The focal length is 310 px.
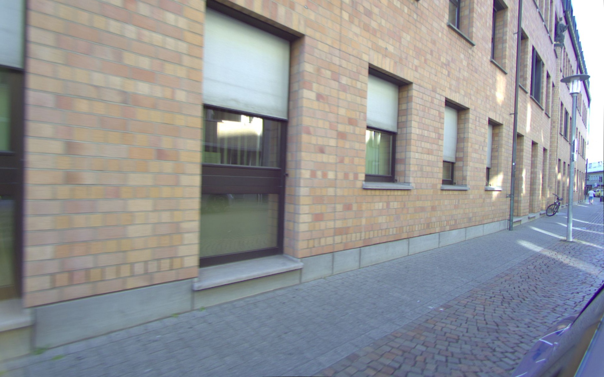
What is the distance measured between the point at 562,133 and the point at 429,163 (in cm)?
2037

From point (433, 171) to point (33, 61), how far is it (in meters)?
6.93

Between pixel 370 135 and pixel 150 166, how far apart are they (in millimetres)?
4527

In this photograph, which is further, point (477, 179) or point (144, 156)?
point (477, 179)

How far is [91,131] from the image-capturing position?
2841 millimetres

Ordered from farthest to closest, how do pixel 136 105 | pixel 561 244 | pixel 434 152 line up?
pixel 561 244, pixel 434 152, pixel 136 105

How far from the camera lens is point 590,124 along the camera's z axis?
3869cm

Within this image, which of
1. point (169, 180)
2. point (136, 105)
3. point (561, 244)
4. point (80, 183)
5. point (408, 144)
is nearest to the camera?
point (80, 183)

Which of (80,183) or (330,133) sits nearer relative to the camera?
(80,183)

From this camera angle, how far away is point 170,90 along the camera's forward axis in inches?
131

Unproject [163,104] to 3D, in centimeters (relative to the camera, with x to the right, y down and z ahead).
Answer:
(-140, -81, 325)

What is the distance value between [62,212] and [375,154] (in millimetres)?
5348

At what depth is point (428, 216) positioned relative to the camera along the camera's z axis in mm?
6992

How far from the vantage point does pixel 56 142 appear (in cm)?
268

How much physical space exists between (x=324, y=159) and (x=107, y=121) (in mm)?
2906

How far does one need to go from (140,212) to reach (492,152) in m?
11.0

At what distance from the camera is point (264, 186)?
455cm

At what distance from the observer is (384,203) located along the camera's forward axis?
5.89 metres

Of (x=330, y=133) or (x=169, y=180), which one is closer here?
(x=169, y=180)

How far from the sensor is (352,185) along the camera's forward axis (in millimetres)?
5265

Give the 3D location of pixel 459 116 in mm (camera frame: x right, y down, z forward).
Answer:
(4463, -1822, 8612)

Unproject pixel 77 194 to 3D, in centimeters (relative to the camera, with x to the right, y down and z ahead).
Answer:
(-198, 9, 280)

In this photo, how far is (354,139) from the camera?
5280mm
